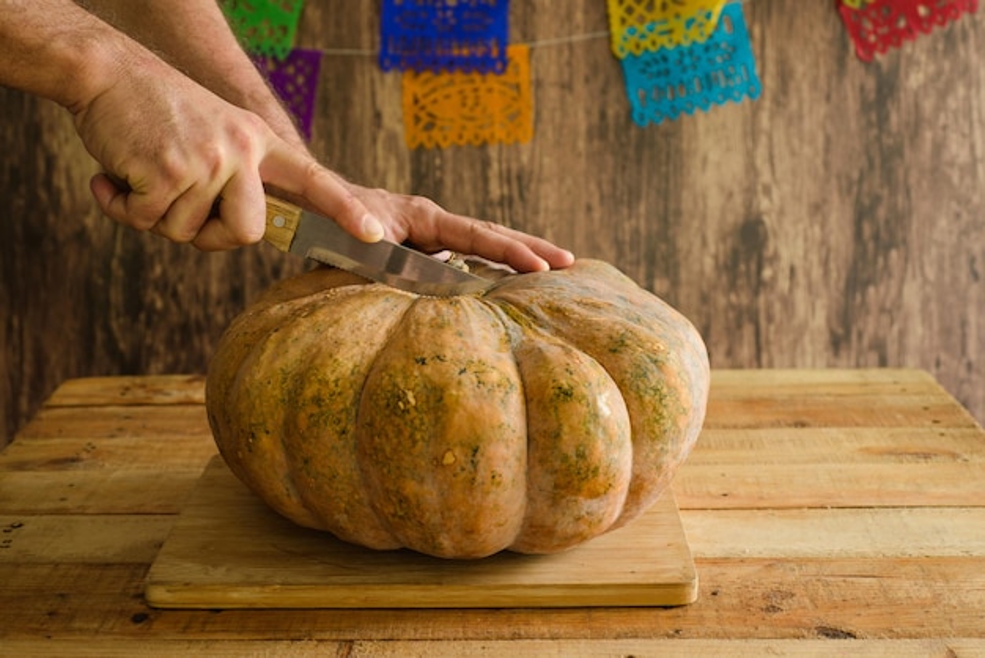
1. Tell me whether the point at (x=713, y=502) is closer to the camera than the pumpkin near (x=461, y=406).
No
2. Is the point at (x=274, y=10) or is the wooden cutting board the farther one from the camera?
The point at (x=274, y=10)
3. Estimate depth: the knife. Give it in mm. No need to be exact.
1076 millimeters
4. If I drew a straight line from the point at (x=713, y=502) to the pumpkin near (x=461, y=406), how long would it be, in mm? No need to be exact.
259 millimeters
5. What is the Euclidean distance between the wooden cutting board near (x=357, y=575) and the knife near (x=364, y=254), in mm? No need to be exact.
208 millimeters
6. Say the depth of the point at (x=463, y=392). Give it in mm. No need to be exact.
951 millimeters
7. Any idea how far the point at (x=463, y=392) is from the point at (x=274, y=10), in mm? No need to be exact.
730 millimeters
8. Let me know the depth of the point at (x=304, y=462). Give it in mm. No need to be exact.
979 millimeters
